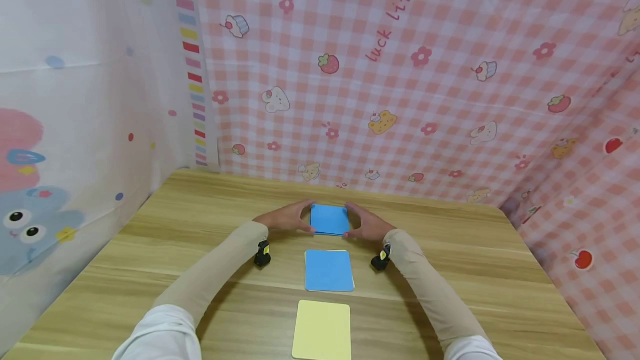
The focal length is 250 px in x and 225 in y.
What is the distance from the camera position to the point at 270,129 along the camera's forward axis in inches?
25.02

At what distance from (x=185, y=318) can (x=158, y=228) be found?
32.6cm

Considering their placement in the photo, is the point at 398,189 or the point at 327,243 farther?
the point at 398,189

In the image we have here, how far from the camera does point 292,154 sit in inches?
27.28

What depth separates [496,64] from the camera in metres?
0.496

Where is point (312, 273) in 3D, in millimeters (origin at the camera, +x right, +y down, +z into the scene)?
(-22, 220, 528)

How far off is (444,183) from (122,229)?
829mm

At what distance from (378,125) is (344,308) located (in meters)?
0.449

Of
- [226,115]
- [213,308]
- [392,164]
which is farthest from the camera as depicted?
[392,164]

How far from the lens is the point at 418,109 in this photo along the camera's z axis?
0.576m

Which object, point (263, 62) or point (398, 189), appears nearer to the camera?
point (263, 62)

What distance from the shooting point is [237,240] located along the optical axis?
0.464 meters

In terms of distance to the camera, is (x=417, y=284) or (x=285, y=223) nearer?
(x=417, y=284)

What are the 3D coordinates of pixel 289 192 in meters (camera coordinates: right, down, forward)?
(-0.096, 0.042, 0.734)

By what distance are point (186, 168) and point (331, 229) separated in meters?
0.482

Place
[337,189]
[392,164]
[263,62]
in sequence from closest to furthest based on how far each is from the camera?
[263,62]
[392,164]
[337,189]

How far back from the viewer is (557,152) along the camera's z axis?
653 mm

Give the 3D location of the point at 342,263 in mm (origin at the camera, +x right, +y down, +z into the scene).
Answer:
(45, 206, 556)

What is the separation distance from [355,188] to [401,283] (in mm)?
321

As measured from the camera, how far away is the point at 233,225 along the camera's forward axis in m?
0.606

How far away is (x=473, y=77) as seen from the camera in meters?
0.510

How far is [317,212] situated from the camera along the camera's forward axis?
671 mm

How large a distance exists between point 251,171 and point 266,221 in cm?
26.4
